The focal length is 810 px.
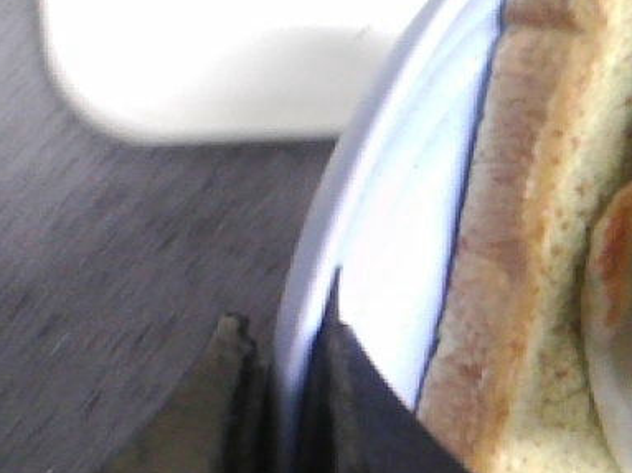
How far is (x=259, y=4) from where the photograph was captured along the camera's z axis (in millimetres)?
313

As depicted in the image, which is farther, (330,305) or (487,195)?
(487,195)

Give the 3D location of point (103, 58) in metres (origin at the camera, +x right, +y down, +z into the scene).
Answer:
(-0.072, -0.061, 0.271)

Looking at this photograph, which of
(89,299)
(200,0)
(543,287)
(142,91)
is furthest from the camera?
(200,0)

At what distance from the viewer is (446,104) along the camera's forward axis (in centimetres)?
16.3

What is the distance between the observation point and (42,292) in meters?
0.243

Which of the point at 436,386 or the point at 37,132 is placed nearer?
the point at 436,386

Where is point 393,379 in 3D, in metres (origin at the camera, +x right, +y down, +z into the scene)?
(0.015, 0.029, 0.164)

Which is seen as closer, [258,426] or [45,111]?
[258,426]

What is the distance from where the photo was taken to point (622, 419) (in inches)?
6.29

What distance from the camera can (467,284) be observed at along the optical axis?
0.164 meters

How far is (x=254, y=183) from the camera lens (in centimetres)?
29.0

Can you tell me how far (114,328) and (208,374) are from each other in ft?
0.515

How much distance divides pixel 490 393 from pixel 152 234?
143 millimetres

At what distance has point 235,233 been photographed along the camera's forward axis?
0.281 meters

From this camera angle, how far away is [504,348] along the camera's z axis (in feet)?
0.509

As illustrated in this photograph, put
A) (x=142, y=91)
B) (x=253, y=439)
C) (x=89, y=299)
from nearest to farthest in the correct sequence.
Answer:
(x=253, y=439)
(x=89, y=299)
(x=142, y=91)

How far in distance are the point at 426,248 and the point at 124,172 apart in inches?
5.27

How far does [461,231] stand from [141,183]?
134 mm

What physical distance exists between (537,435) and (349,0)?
229 mm

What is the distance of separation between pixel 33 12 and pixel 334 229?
197mm

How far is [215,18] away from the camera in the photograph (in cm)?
30.0

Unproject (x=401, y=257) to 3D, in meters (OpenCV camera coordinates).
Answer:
(0.017, 0.004, 0.162)
